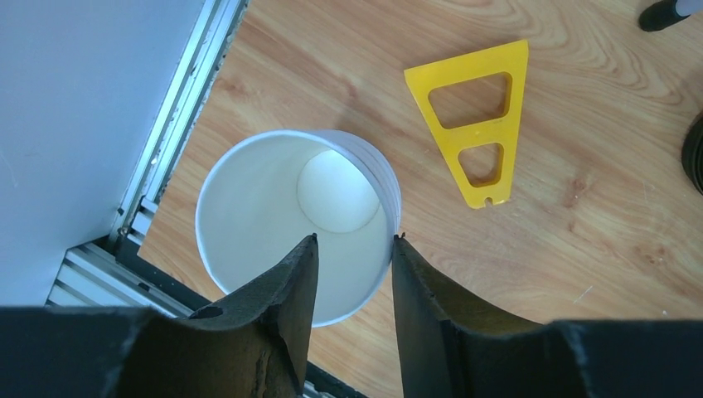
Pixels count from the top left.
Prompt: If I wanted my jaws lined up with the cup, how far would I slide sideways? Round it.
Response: 4 centimetres to the left.

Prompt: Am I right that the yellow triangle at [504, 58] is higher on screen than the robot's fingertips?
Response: Yes.

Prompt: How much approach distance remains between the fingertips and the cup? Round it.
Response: 9 centimetres.

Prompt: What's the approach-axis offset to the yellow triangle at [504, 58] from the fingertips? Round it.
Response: 18 centimetres.

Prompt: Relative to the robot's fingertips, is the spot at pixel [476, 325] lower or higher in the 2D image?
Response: Lower.

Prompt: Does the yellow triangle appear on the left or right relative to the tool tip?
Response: Right.

